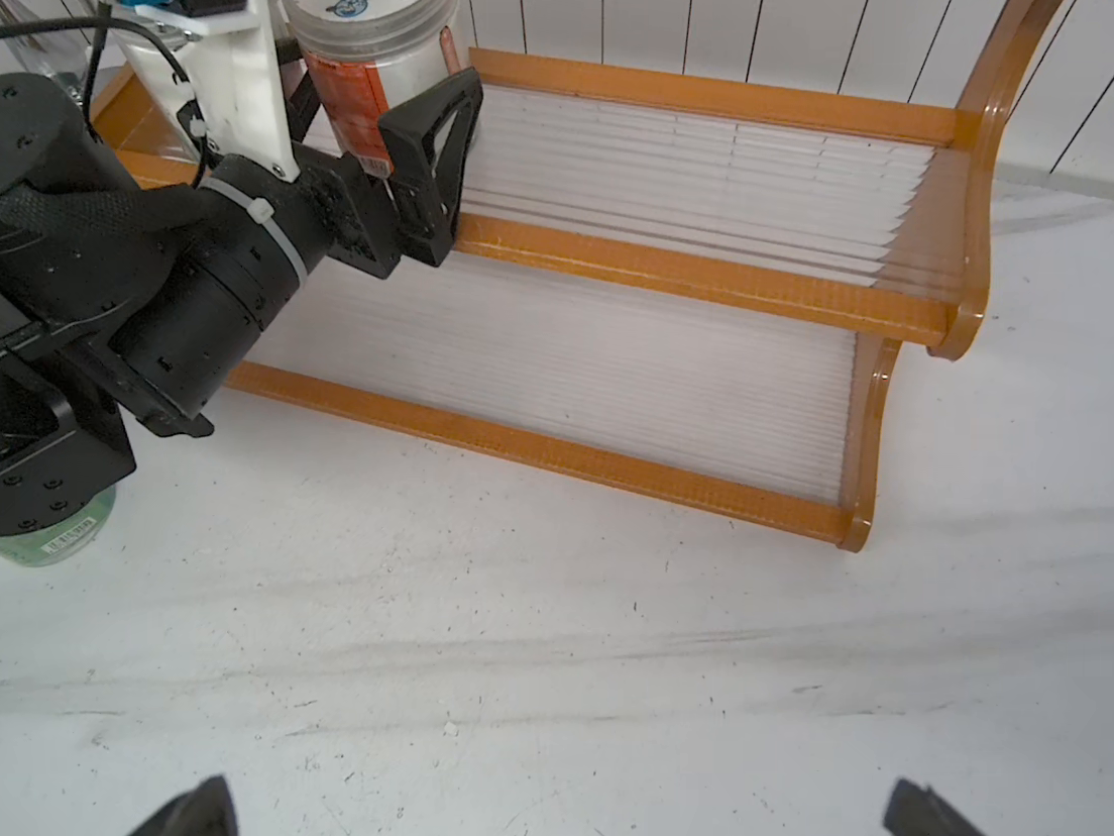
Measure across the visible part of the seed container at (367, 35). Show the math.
Physical size ≈ 7.1 cm
Edge pixels: (311, 73), (452, 17)
Apparent size = √((452 - 311)² + (73 - 17)²) = 152 px
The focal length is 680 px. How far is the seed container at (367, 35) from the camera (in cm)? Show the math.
Distance = focal length · physical size / apparent size = 680 · 7.1 / 152 = 31.8 cm
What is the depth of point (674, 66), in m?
0.618
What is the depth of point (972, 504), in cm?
43.3
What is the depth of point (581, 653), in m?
0.409
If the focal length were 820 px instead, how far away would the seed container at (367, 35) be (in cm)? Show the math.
Distance = focal length · physical size / apparent size = 820 · 7.1 / 152 = 38.3 cm
